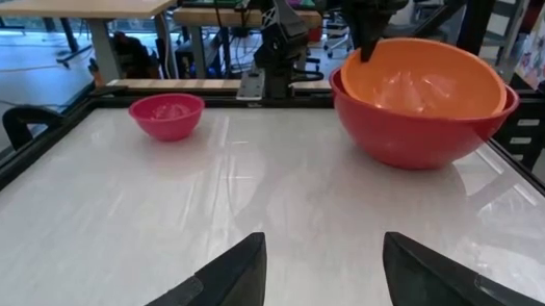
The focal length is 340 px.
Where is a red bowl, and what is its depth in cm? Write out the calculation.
Location: (411, 142)
Edge pixels: (339, 116), (495, 131)
Apparent span = √((495 - 339)² + (131 - 116)²) = 157 px
Physical span ≈ 19.5 cm
Distance = focal length · physical span / apparent span = 340 · 19.5 / 157 = 42.2 cm
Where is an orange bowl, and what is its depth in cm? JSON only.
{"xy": [422, 78], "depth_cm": 54.9}
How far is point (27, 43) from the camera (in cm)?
389.7
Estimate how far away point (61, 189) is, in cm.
43.0
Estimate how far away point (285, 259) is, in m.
0.344
